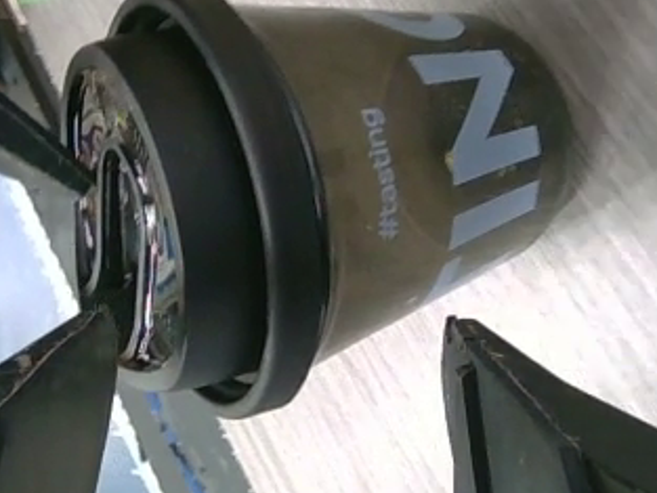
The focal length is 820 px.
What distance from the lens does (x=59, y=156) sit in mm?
163

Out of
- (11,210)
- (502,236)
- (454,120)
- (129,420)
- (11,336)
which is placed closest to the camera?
(454,120)

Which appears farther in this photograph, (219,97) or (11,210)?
(11,210)

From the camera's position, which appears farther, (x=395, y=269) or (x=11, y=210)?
(x=11, y=210)

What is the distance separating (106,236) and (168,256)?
0.121 feet

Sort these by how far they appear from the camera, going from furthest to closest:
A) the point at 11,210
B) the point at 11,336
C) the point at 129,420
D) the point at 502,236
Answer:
the point at 11,336, the point at 11,210, the point at 129,420, the point at 502,236

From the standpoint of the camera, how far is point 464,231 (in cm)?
17.4

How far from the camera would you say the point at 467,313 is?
25.2 centimetres

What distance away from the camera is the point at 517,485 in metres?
0.100

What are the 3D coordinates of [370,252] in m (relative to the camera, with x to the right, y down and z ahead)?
(0.008, 0.001, 0.152)

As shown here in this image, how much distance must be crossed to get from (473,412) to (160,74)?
0.255 ft

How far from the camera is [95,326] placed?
0.133 m

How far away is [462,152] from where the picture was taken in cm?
16.9

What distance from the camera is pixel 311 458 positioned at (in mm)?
347

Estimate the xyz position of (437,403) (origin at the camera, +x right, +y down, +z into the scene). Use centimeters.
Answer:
(3.6, 5.2, 27.4)

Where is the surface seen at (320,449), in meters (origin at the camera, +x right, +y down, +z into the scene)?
(-0.004, 0.084, 0.341)

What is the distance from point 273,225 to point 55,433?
0.156ft

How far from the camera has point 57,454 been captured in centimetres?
11.0

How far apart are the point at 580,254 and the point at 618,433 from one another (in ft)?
0.422

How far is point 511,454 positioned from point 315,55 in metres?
0.082

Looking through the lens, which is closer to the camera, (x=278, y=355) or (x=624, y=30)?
(x=278, y=355)

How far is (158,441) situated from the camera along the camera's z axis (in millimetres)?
467

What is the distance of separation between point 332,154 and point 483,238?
5.2 centimetres
